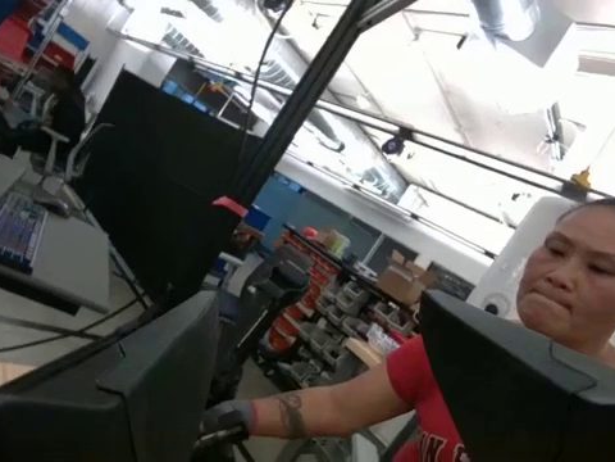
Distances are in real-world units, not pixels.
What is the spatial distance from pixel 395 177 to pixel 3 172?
180.31 inches

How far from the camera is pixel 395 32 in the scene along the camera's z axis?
3587 mm

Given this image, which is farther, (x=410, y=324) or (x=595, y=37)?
(x=410, y=324)

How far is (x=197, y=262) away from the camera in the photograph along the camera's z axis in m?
0.661

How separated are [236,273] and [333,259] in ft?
2.855

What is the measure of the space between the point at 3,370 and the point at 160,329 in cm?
79.6

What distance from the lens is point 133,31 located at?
4873mm

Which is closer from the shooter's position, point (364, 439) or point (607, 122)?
point (364, 439)

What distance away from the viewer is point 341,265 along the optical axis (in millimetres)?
3692

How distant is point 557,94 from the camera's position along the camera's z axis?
2539 millimetres

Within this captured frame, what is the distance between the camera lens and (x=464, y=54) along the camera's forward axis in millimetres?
3122

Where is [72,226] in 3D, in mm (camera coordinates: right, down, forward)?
(-763, -15, 1297)

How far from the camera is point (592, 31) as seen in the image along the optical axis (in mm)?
2479

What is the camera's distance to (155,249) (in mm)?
3456

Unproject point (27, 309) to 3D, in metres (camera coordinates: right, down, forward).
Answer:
(-1.595, 0.448, 2.251)

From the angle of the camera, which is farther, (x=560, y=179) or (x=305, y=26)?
(x=305, y=26)

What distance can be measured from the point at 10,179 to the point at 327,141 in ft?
14.260

